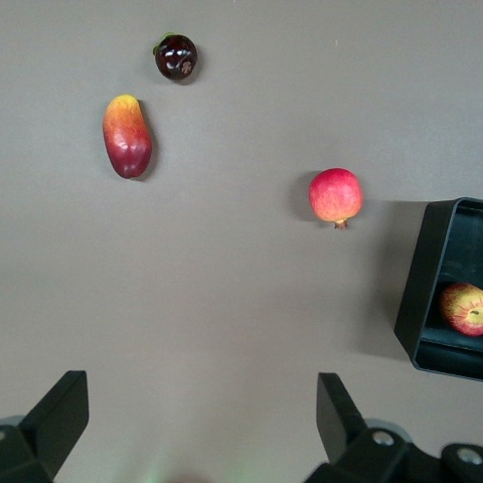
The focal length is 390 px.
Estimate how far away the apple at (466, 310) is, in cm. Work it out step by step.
Physical span ≈ 6.8 cm
Opposite edges: (457, 330), (478, 287)
Apparent span = sqrt((478 - 457)^2 + (330 - 287)^2) = 48 px
Depth = focal length * physical span / apparent span = 390 * 6.8 / 48 = 55.2 cm
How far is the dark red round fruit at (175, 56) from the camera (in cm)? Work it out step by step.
Physical span ≈ 6.0 cm
Opposite edges: (160, 72), (191, 41)
Apparent span = sqrt((191 - 160)^2 + (72 - 41)^2) = 44 px
Depth = focal length * physical span / apparent span = 390 * 6.0 / 44 = 53.2 cm
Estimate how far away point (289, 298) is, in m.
0.640
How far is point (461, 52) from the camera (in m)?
0.563
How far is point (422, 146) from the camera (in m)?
0.587
